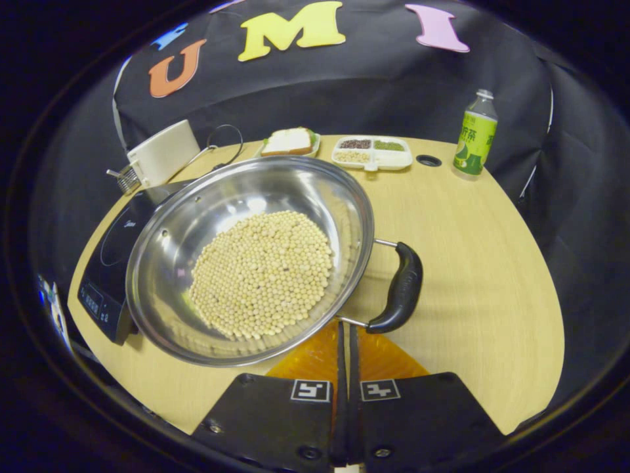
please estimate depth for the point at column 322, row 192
9.4 in
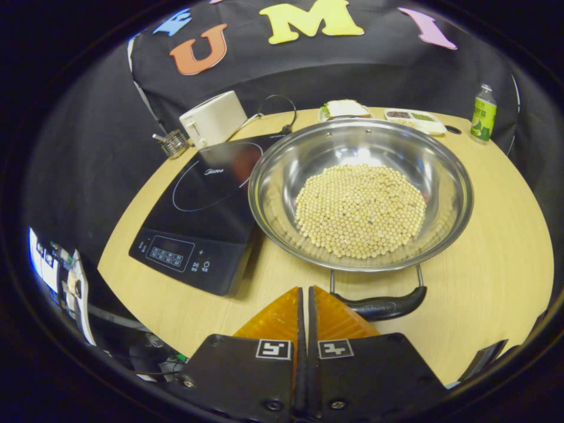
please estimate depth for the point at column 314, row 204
10.3 in
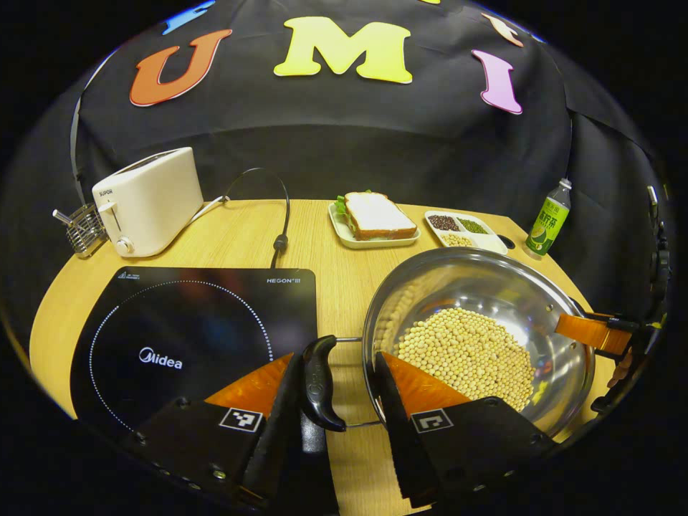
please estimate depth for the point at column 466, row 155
19.5 in
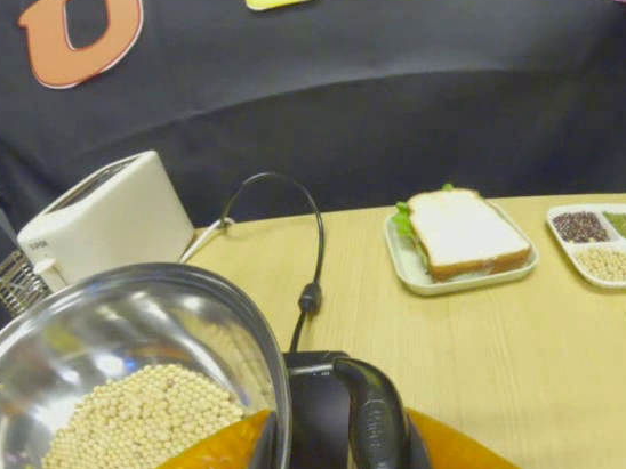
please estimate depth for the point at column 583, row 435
6.5 in
